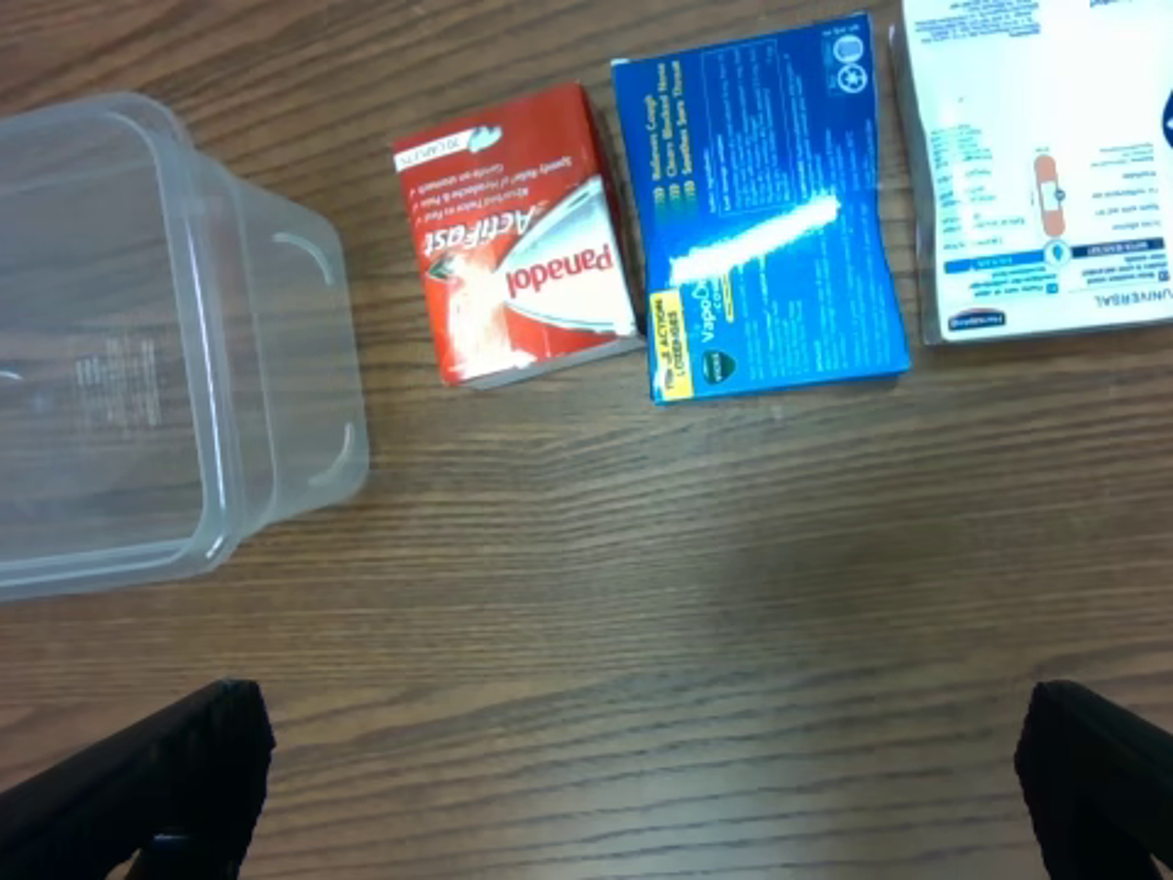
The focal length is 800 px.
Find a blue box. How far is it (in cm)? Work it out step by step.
Position in the image: (746, 113)
Endpoints: (642, 224), (874, 195)
Size in pixels = √((874 − 642)² + (224 − 195)²) = 234 px
True size ≈ 7.2 cm
Distance from the camera = focal length × true size / size in pixels = 800 × 7.2 / 234 = 24.6 cm
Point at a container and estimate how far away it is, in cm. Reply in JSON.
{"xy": [111, 392], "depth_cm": 33.2}
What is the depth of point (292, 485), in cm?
25.2
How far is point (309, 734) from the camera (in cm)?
32.2
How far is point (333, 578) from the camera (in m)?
0.317
